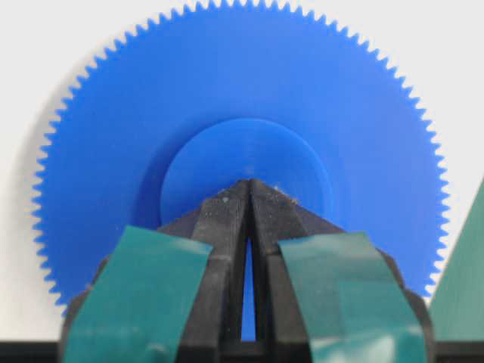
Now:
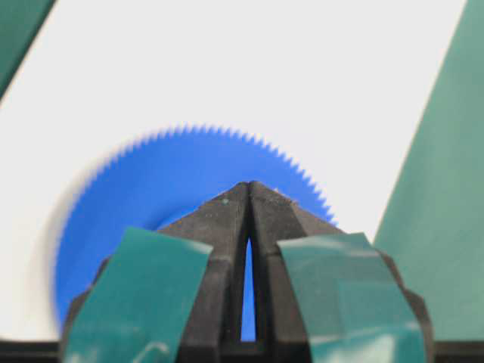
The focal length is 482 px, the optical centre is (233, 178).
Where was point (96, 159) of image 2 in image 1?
[30, 129]
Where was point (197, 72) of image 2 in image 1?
out of view
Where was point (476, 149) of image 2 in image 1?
out of view
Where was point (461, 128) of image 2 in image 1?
out of view
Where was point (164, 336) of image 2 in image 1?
on the gripper
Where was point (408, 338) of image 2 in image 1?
on the gripper
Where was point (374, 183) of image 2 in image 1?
[468, 162]
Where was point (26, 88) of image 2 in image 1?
out of view
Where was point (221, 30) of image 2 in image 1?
out of view
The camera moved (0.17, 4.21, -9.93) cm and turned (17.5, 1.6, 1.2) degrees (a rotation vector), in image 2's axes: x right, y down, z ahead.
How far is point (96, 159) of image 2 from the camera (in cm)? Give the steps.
Match in image 1: (30, 129)
Lens distortion: small
Without the rotation = (30, 129) rotated by (-17.5, -1.6, -1.2) degrees = (11, 283)
Disparity in y = 283 - 159 = 124 px
Pixels from centre = 283 - 178 = 105 px
Depth = (focal length * move down - pixels from centre * move ahead) / disparity = (482 * 4.21 - 105 * (-9.93)) / 124 = (2029.22 - (-1042.65)) / 124 = 3071.87 / 124 = 24.8 cm
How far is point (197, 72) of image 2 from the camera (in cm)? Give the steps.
Match in image 1: out of view, so can't triangulate
Depth ~ 26.1 cm
